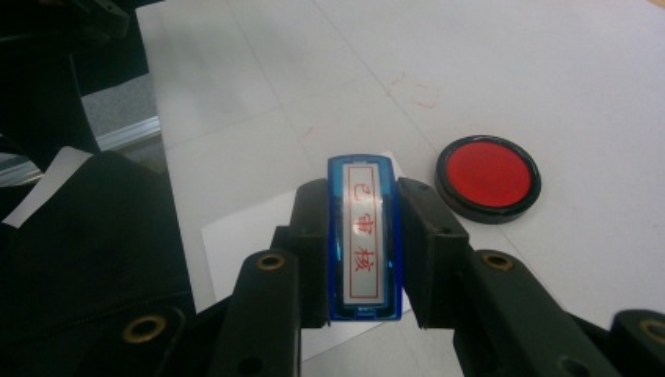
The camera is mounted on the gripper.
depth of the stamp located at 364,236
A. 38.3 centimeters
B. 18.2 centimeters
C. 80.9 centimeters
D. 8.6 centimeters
D.
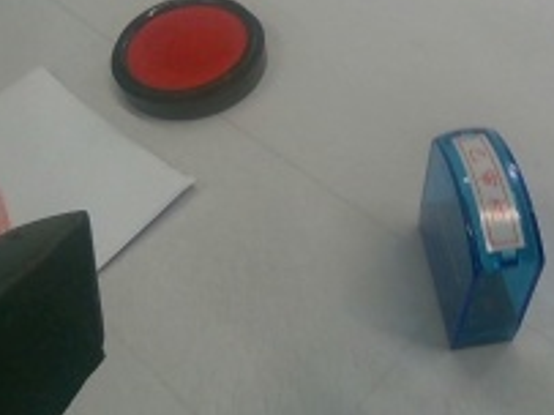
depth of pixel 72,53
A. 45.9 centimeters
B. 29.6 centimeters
B.
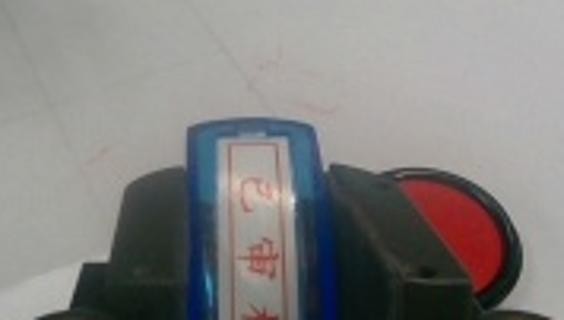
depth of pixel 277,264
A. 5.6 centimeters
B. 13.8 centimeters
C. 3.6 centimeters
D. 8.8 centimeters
D.
